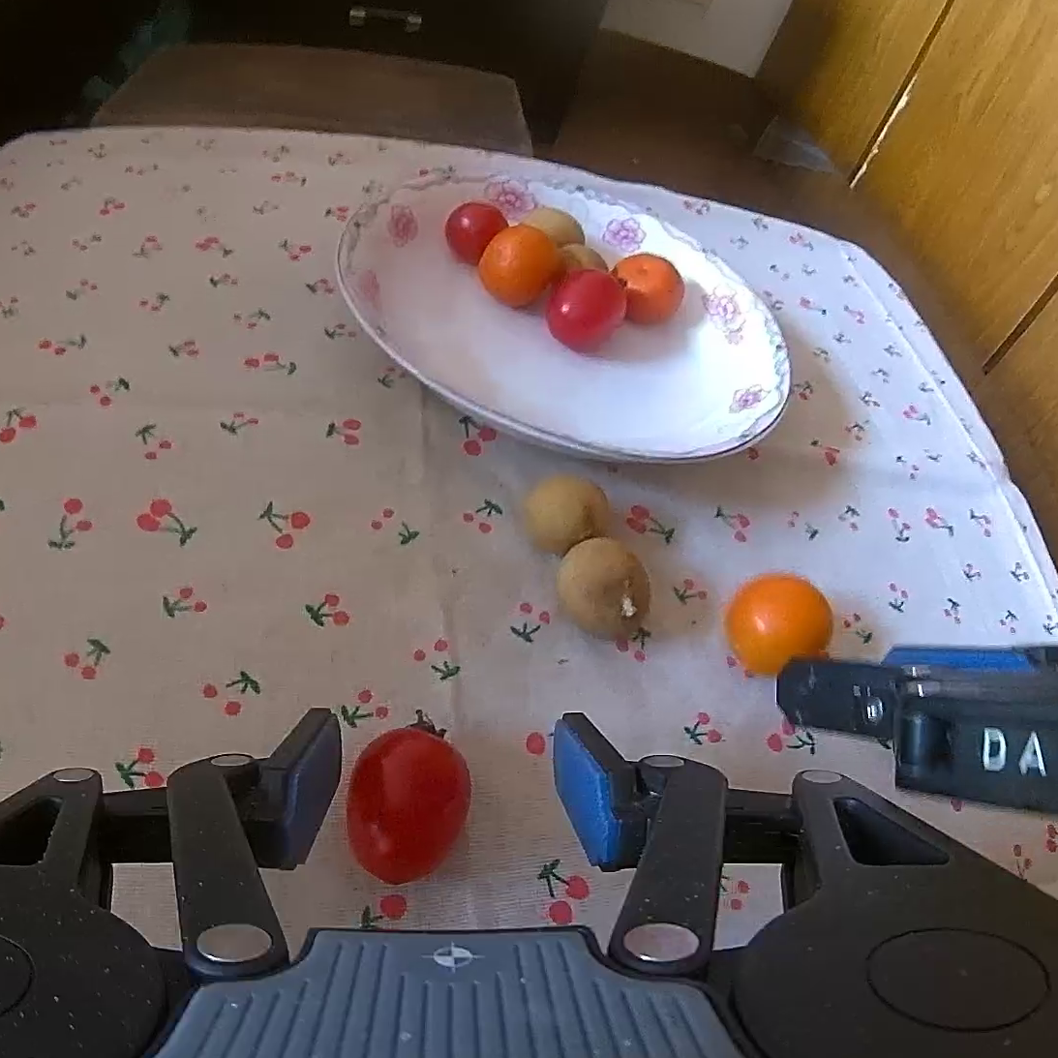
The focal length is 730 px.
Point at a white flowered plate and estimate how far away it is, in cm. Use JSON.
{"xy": [610, 392], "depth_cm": 27.4}
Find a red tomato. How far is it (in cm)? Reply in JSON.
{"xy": [408, 803], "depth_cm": 15.1}
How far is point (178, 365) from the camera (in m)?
0.243
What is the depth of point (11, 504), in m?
0.197
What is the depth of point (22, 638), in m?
0.176
